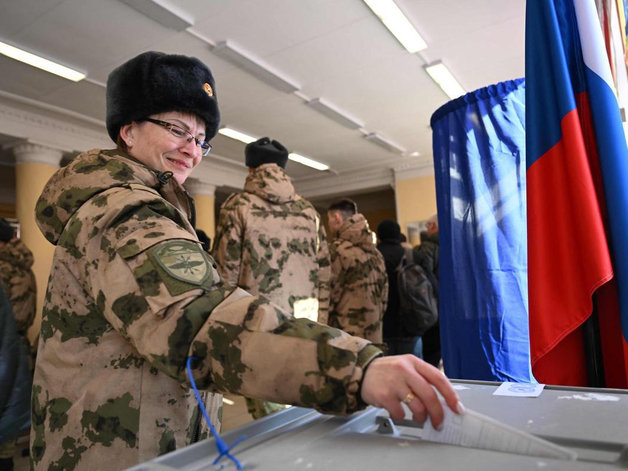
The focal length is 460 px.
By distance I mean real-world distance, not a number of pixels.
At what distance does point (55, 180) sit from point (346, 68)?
5347 millimetres

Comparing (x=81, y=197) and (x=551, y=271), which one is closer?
(x=81, y=197)

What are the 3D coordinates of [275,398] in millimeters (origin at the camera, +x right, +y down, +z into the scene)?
(-56, 235, 668)

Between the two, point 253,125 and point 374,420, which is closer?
point 374,420

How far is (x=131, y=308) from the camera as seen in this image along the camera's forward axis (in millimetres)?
741

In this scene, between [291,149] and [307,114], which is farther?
[291,149]

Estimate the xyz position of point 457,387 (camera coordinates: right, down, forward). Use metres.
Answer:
(0.26, 0.27, 0.84)

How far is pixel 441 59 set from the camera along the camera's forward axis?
18.8 feet

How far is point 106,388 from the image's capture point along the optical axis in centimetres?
88

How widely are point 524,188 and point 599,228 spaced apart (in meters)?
0.54

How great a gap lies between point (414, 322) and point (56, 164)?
6103 millimetres

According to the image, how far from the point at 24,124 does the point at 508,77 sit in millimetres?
6799

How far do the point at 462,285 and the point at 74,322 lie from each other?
1.23 metres

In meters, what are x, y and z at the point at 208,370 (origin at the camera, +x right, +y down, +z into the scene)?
(-0.16, 0.21, 0.71)

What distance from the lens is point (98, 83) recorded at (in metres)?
5.92

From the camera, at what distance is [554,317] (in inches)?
43.9

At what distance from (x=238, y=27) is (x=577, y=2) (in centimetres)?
421

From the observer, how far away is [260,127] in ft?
25.5

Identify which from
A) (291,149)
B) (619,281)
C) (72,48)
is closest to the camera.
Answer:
(619,281)

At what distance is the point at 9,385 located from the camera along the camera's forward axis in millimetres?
1684

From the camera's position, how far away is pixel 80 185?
0.89m

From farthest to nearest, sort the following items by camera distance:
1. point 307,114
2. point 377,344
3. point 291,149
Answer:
point 291,149 > point 307,114 > point 377,344

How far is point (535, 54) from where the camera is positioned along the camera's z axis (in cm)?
123
